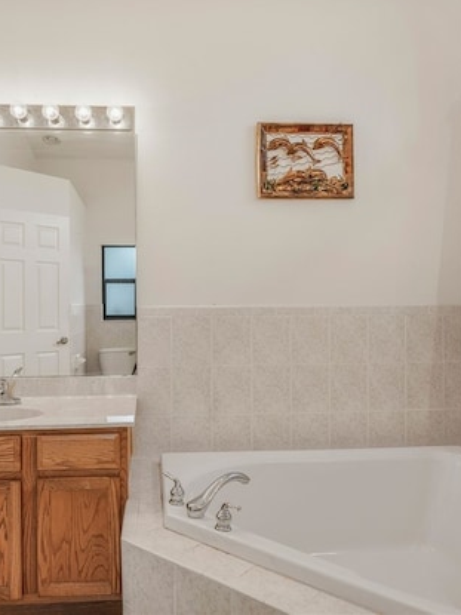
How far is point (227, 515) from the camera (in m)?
1.620
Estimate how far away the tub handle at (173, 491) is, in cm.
179.0
